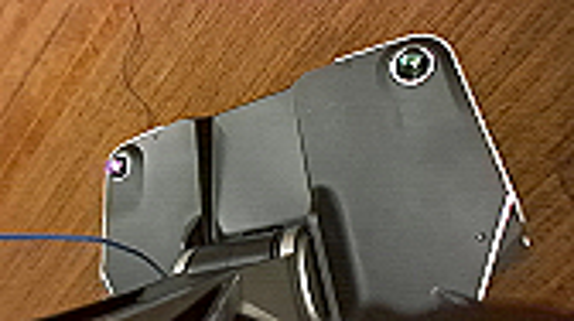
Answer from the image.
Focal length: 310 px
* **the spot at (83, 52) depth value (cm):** 95.7
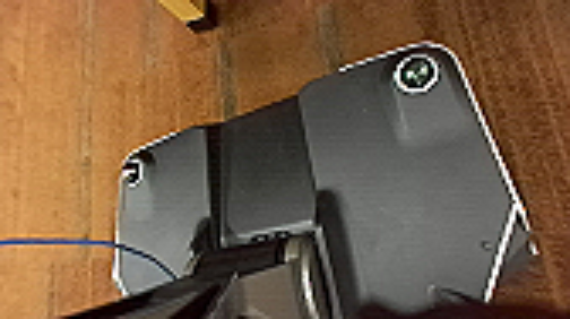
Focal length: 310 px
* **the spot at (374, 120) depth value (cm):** 43.3
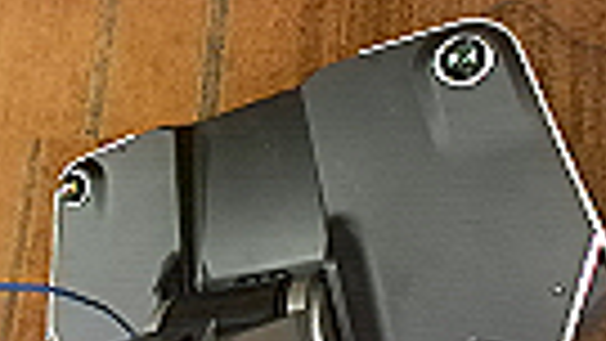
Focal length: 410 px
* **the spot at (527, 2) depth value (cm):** 67.5
